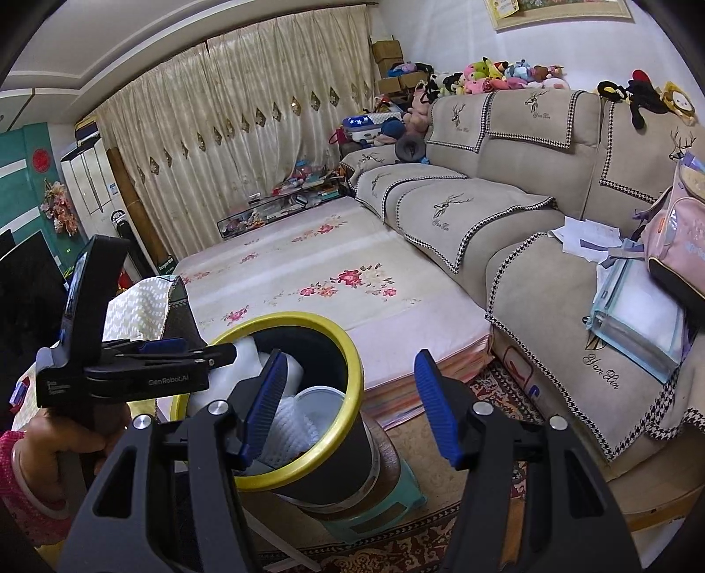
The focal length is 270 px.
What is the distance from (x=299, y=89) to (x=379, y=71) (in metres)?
0.856

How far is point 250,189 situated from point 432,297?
2.369 metres

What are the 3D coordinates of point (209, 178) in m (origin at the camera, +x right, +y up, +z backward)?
(-1.460, 1.139, -2.387)

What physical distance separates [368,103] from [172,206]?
7.639 feet

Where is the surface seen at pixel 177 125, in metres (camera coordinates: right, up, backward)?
(-1.741, 1.643, -1.954)

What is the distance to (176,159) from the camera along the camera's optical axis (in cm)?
212.5

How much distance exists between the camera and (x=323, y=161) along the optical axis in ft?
8.641

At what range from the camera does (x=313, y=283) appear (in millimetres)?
1321

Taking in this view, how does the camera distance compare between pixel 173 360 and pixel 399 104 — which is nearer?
pixel 173 360

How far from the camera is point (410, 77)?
1745 millimetres

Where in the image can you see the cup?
(317, 406)

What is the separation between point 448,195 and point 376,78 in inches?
83.67

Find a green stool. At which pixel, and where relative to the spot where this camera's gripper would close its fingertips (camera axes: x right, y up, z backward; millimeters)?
[379, 507], offset (56, -395, -273)

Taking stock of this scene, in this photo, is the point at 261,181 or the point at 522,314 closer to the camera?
the point at 522,314

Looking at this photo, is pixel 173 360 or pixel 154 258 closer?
pixel 173 360

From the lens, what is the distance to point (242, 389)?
0.289 feet

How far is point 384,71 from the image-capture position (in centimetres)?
210.9

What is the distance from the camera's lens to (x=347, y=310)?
1081 millimetres

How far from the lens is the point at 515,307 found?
632mm

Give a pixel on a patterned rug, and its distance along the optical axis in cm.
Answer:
(498, 397), 79.0 cm
